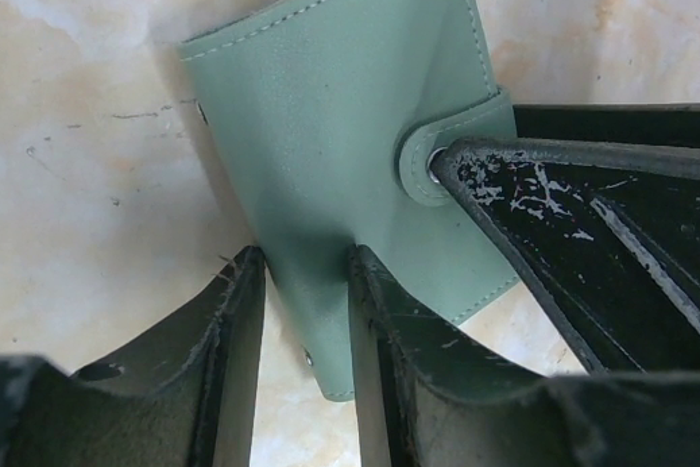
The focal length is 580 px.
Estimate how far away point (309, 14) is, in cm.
12.8
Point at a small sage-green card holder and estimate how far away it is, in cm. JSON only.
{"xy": [344, 78], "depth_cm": 13.5}
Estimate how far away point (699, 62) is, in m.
0.223
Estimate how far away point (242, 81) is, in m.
0.126
